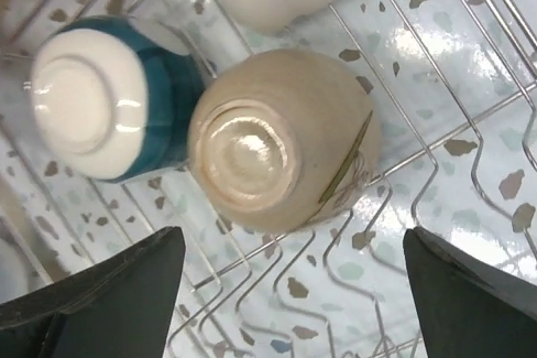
[request] Which way should I jog the tool to line it up with the dish rack located at [471, 23], left or right? Answer in a sentence.
[reply] To line up with the dish rack located at [471, 23], the gripper must shift right.
[request] what's the forward distance to the beige bowl located at [285, 137] from the fingertips along the tool axis
Answer in a sentence.
[reply] To be level with the beige bowl located at [285, 137], the gripper must still advance 0.072 meters.
[request] How much more forward travel do the fingers need to be level with the dish rack located at [471, 23]? Answer in a sentence.
[reply] The forward distance from the fingertips along the gripper's axis to the dish rack located at [471, 23] is 0.157 meters.
